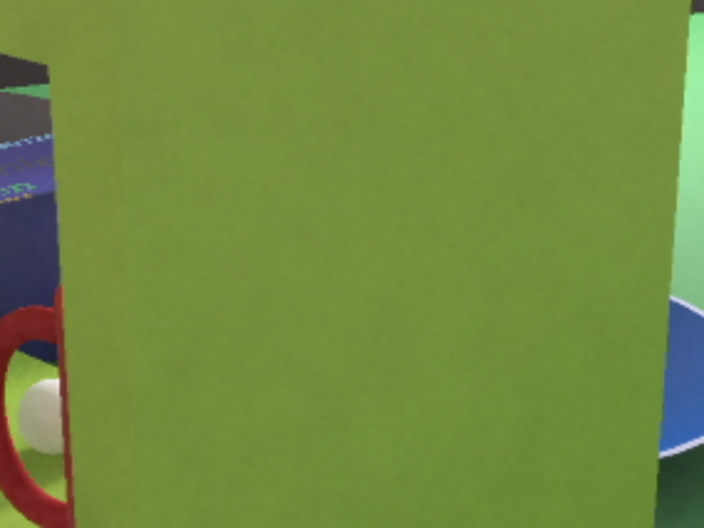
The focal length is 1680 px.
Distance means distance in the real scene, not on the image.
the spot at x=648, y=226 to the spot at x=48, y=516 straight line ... 19.8 centimeters
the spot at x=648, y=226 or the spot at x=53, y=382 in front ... the spot at x=648, y=226
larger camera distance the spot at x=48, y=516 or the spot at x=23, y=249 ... the spot at x=23, y=249
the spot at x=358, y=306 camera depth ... 36.1 centimeters
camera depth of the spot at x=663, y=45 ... 44.5 centimeters
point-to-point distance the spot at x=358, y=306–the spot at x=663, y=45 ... 13.2 centimeters
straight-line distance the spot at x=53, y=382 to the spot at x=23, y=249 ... 10.2 centimeters
